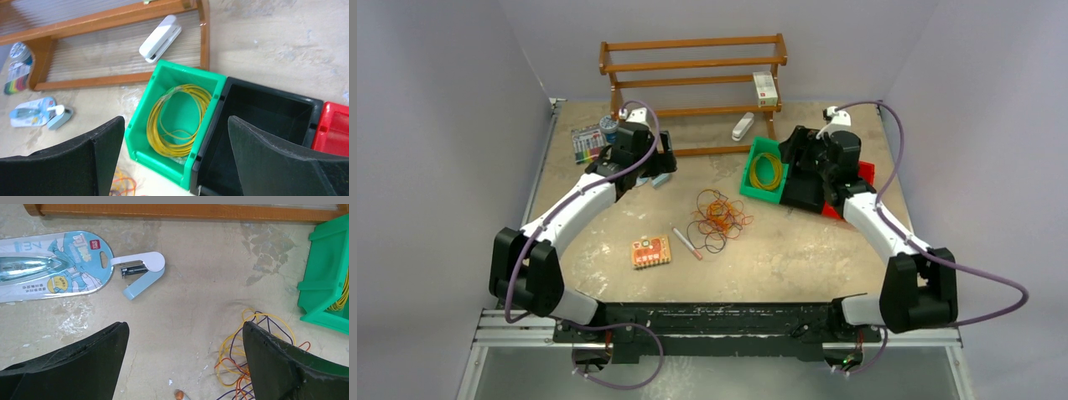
Q1. How far ahead of the fingertips, in the direction they point, is the stapler near (141, 271)?
A1. 11.9 cm

Q2. does the gripper need to shift left to line up with the stapler near (141, 271)
Reply YES or NO.
A2. YES

